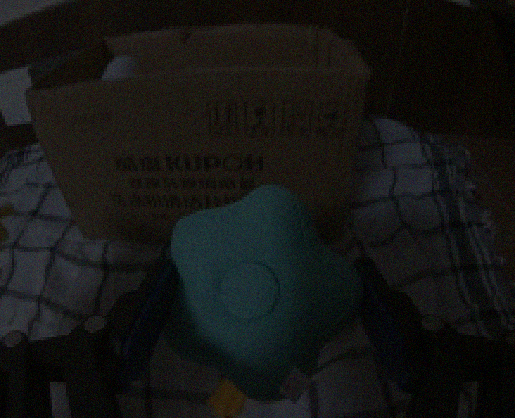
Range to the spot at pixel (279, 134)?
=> Close to 17.9 centimeters.
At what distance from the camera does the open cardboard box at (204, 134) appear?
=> I'd estimate 17.9 centimeters.
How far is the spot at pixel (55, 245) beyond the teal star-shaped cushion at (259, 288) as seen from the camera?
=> Just about 14.4 centimeters.
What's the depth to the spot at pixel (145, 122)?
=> About 17.3 centimeters from the camera.
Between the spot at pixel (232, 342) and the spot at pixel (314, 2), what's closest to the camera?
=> The spot at pixel (232, 342).
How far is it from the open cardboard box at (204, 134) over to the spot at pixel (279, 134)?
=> Somewhere around 4.5 centimeters.
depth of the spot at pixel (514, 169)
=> About 35.8 centimeters.
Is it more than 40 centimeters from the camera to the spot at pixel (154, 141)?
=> no
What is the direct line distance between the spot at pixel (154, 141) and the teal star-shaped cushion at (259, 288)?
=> Best guess: 12.7 centimeters.
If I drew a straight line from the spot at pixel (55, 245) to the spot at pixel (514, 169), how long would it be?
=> They're about 61.2 centimeters apart.
